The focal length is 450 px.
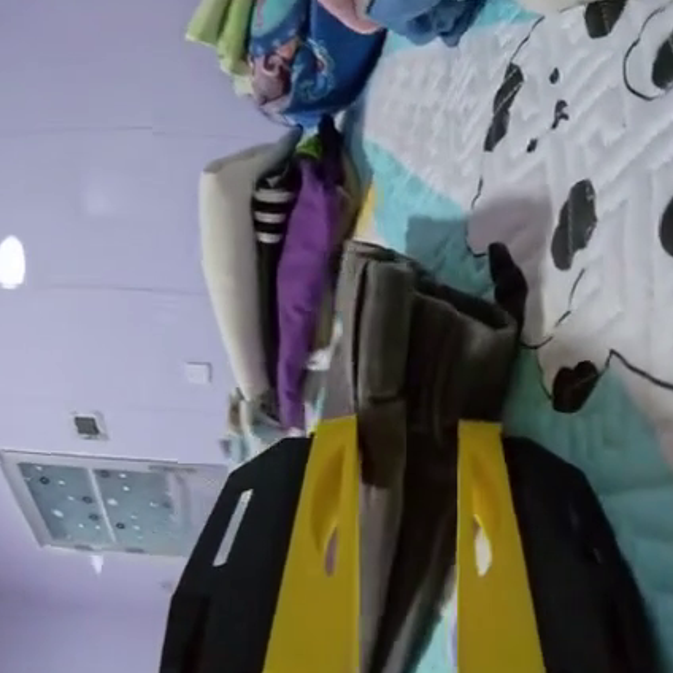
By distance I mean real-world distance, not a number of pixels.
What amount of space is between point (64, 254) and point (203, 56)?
0.94 meters

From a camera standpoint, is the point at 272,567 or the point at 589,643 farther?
the point at 272,567

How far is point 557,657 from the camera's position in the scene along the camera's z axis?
0.05m

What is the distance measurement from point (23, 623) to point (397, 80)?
4.24 metres

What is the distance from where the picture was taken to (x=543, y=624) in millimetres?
56

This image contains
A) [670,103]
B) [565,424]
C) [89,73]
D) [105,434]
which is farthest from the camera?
[105,434]

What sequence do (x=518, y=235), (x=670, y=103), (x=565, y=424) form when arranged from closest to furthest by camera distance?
(x=670, y=103), (x=565, y=424), (x=518, y=235)

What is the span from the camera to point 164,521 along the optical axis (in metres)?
2.51

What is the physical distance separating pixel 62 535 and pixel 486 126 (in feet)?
10.79

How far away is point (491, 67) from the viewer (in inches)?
8.80

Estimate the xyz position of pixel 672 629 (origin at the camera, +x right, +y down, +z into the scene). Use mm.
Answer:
(68, 57, 61)

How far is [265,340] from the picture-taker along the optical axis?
0.70 meters

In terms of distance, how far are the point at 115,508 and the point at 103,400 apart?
2.701ft

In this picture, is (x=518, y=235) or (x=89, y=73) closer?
(x=518, y=235)

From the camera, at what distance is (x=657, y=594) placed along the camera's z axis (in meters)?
0.07

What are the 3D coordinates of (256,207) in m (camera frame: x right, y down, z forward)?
(-0.109, -0.175, 0.605)

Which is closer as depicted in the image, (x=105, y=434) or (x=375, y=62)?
(x=375, y=62)

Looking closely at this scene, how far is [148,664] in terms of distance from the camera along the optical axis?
8.383 feet

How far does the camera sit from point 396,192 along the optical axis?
0.39 metres

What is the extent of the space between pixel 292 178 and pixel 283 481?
0.58 metres

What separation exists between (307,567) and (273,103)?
2.101ft

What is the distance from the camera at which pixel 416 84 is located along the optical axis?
0.37m

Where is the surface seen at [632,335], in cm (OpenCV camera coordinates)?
(7.8, -0.3, 10.4)
